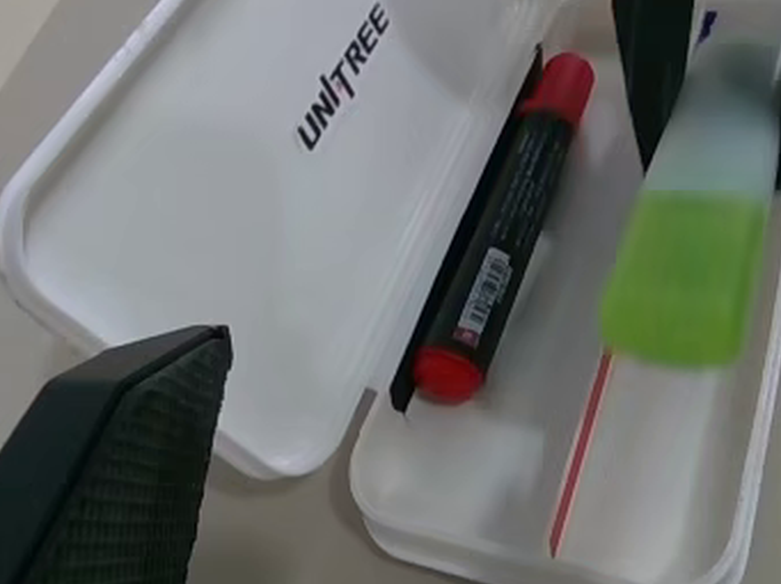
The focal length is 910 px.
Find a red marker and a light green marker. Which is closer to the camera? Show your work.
Red marker: pixel (452, 362), depth ≈ 21.3 cm
Light green marker: pixel (685, 275), depth ≈ 16.1 cm
Depths: 16.1 < 21.3
Closer: light green marker
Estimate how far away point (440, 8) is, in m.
0.262
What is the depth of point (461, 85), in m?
0.264
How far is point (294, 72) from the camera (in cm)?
21.5
